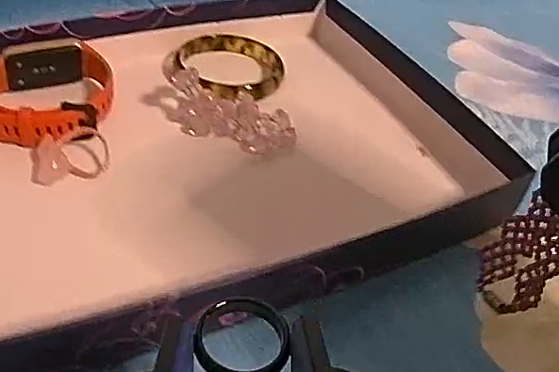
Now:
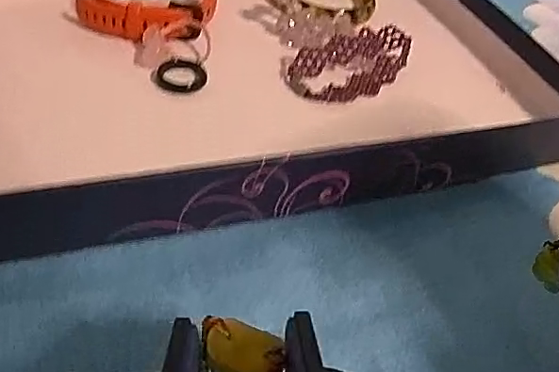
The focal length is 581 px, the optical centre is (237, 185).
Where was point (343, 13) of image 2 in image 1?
[247, 92]
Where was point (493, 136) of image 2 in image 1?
[404, 230]
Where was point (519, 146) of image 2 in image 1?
[437, 229]
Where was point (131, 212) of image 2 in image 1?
[25, 365]
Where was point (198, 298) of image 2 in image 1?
out of view
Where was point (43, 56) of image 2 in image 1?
out of view
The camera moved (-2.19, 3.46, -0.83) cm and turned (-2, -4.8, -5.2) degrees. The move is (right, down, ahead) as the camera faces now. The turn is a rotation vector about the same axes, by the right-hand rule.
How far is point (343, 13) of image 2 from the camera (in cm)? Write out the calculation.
Same point in image 1: (247, 92)
Lens distortion: too large to triangulate
Depth ≈ 30.1 cm
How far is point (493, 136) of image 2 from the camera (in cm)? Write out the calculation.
Same point in image 1: (404, 230)
Lens distortion: too large to triangulate
Depth ≈ 21.2 cm
